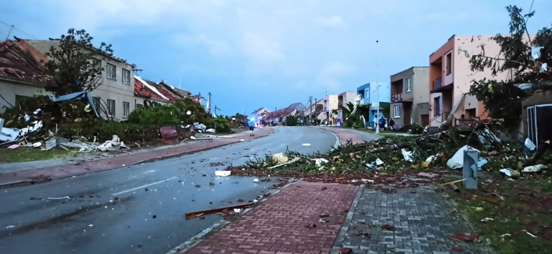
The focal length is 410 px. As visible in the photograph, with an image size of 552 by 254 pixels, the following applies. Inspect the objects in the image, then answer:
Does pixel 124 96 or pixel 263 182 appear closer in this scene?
pixel 263 182

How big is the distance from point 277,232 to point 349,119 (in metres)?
60.3

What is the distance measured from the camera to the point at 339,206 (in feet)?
26.3

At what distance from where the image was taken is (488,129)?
52.9 feet

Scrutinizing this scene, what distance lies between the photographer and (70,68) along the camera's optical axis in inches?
930

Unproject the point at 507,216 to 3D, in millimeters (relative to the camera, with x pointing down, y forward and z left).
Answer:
(1486, 6811, -3830)

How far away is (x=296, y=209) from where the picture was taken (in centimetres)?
779

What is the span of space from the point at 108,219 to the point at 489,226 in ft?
20.3

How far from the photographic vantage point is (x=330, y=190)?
10.0 metres

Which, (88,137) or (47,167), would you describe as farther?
(88,137)

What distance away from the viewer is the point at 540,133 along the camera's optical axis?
14608 mm

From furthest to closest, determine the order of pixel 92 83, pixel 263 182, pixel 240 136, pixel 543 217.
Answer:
pixel 240 136, pixel 92 83, pixel 263 182, pixel 543 217

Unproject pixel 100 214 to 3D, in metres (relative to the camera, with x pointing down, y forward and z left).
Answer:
(1.61, 7.61, 3.19)

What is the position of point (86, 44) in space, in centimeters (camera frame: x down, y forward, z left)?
(-490, 2473, 1124)

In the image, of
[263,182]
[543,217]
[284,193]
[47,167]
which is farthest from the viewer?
[47,167]

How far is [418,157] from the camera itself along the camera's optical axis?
563 inches

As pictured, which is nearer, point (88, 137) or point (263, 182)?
point (263, 182)

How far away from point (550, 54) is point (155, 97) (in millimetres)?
35887

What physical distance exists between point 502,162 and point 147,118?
22298 mm

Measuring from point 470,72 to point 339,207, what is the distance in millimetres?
27021

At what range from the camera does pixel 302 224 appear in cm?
658

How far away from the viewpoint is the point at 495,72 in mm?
16997

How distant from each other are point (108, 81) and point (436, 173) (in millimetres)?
26580
